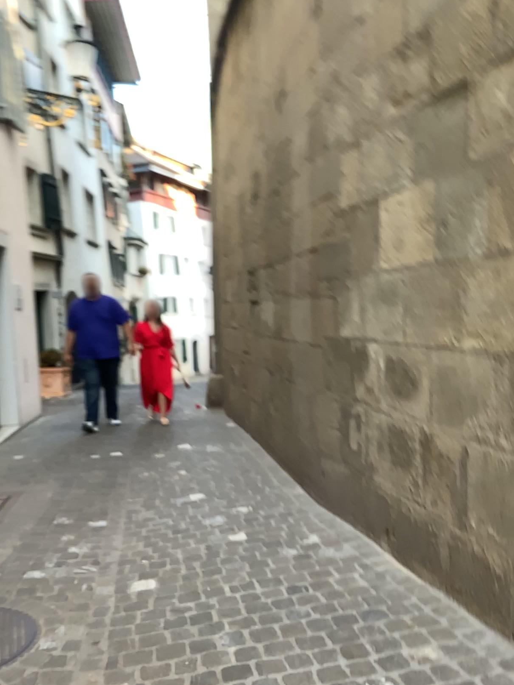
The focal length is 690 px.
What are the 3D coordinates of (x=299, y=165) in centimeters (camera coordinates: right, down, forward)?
(28, -116, 449)

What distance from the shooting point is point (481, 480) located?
2.60 meters

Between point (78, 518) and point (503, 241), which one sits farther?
point (78, 518)

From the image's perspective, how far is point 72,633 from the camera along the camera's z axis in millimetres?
2739

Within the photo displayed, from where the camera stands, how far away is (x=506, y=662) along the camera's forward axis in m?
2.33

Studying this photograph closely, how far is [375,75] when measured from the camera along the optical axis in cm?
344

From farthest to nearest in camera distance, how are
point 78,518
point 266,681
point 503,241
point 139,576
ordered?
point 78,518, point 139,576, point 503,241, point 266,681

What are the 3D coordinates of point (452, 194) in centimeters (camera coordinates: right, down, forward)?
(80, -61, 281)

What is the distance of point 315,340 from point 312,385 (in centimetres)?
31

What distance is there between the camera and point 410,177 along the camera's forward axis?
123 inches

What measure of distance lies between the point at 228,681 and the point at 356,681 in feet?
1.39

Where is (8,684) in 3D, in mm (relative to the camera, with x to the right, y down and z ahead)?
(-860, 1187, 2382)

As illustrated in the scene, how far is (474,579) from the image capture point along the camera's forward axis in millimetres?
2656

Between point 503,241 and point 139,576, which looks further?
point 139,576

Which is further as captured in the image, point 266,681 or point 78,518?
point 78,518

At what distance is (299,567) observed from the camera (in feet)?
10.7

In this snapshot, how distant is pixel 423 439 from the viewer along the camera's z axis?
9.96ft

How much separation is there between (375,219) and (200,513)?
209 cm

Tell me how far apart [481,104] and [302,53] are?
211 centimetres

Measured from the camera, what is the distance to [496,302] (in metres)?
2.49

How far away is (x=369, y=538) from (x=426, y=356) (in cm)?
114

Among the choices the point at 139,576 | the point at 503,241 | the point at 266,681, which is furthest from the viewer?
the point at 139,576

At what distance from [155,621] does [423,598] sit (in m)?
1.09
